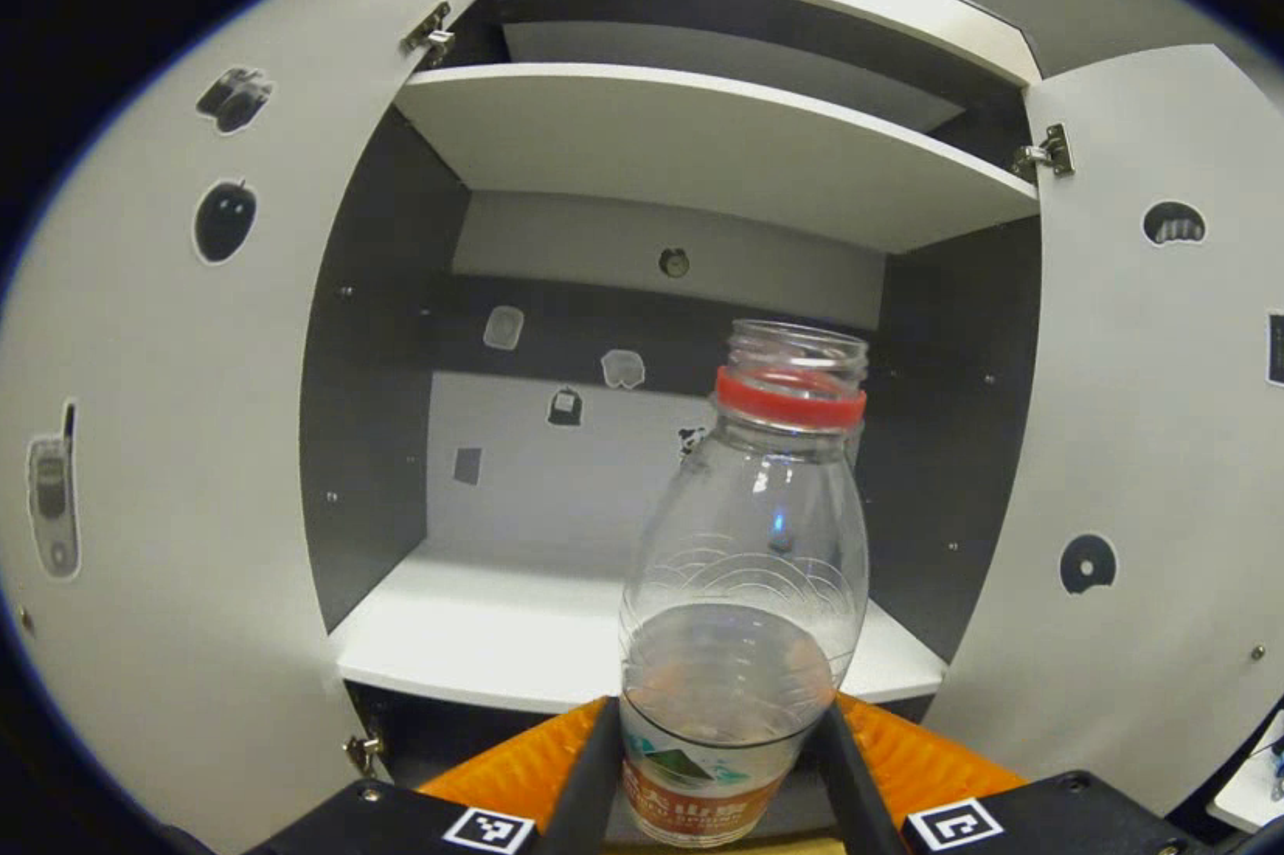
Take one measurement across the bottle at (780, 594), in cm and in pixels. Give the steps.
Real span ≈ 5.1 cm
Edges: (633, 565), (865, 612)
Span in the image = √((865 − 633)² + (612 − 565)²) = 237 px
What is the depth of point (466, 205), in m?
0.427
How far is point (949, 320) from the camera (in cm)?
42.1
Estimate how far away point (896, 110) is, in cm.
39.6
